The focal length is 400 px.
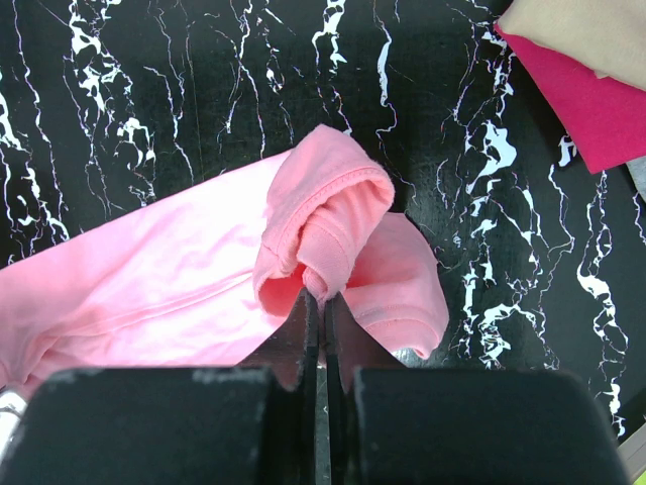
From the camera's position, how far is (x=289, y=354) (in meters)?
0.087

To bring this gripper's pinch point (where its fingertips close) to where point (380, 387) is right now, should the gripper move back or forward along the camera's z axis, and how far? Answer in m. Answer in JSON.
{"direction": "back", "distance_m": 0.116}

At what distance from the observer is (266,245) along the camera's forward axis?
157mm

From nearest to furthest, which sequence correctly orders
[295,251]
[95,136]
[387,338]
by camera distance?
[295,251] → [387,338] → [95,136]

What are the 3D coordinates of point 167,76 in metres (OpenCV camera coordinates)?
(-0.139, -0.148, 0.340)

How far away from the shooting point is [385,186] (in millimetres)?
160

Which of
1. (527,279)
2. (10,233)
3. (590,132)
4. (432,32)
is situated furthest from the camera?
(10,233)

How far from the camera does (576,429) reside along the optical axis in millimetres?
31

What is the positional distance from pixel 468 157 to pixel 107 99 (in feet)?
1.048

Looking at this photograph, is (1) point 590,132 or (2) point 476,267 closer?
(1) point 590,132

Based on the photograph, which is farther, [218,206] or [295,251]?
[218,206]

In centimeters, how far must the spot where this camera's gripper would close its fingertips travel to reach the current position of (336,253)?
1.8

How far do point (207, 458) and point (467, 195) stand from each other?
327 millimetres

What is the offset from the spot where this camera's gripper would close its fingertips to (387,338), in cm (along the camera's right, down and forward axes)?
(3.1, 2.6, 4.4)

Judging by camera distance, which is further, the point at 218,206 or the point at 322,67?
the point at 218,206

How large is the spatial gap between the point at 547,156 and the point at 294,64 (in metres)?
0.217

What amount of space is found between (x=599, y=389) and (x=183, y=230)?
394 millimetres

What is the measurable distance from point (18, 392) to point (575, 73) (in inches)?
18.44

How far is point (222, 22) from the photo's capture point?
0.324 m

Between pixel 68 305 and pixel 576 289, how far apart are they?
17.64 inches

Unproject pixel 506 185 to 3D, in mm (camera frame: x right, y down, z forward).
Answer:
(146, -50, 320)

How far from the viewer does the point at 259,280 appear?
0.163 m

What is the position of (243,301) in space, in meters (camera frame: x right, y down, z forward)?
(-0.073, 0.048, 0.349)

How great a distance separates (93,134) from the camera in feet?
1.182

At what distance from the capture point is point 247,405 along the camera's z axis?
0.110 feet

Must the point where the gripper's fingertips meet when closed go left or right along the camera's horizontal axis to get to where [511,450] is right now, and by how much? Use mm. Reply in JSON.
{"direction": "right", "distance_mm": 16}

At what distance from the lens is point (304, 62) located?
322 millimetres
